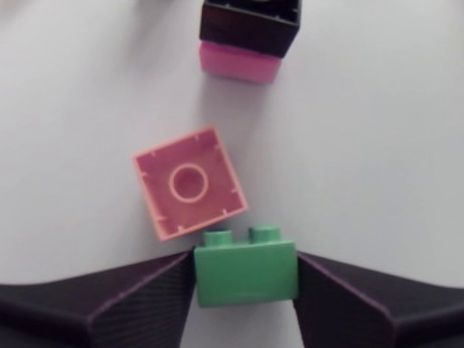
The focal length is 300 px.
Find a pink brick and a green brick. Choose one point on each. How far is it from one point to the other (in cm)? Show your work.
Pink brick: pixel (190, 184), depth ≈ 10.5 cm
Green brick: pixel (246, 272), depth ≈ 8.9 cm
Gap across the image ≈ 3.3 cm
Depth gap = 10.5 - 8.9 = 1.6 cm
Total distance = √(gap across the image² + depth gap²) = √(3.3² + 1.6²) = 3.7 cm
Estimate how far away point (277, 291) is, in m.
0.088
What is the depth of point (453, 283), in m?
0.124
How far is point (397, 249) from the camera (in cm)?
12.5
